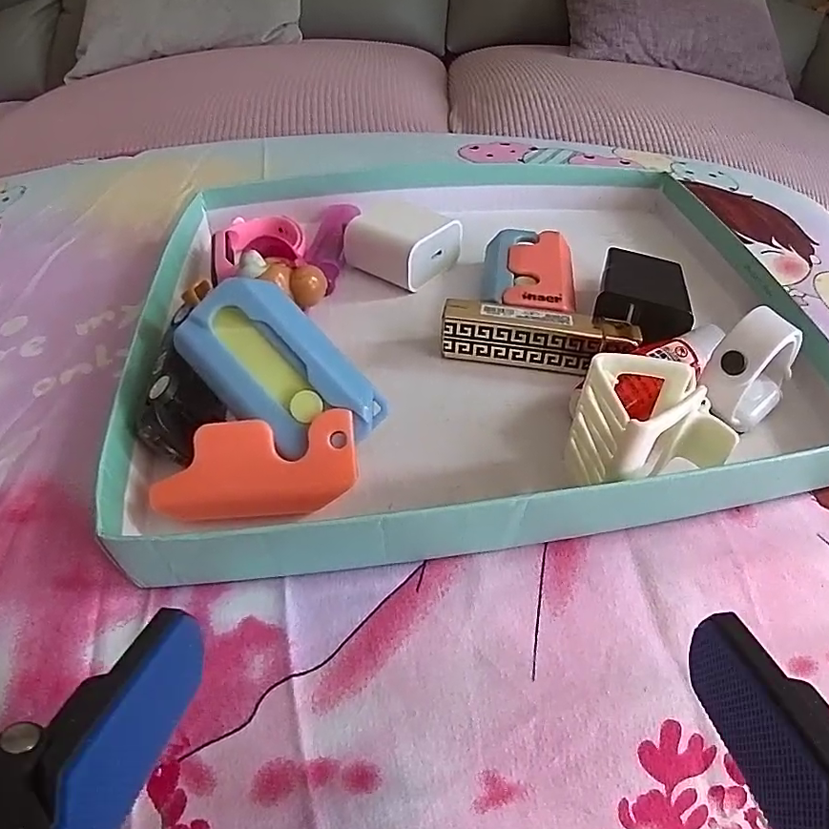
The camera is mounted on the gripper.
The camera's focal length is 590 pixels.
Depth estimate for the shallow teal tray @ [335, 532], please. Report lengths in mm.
around 159 millimeters
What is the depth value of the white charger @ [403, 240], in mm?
around 256 millimeters
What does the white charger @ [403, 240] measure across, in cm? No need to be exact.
around 6 centimeters
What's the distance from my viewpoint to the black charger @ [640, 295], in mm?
around 227 millimeters
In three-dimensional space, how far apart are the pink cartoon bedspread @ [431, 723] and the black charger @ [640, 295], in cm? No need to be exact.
around 18 centimeters
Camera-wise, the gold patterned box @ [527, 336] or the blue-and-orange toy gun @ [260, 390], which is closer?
the blue-and-orange toy gun
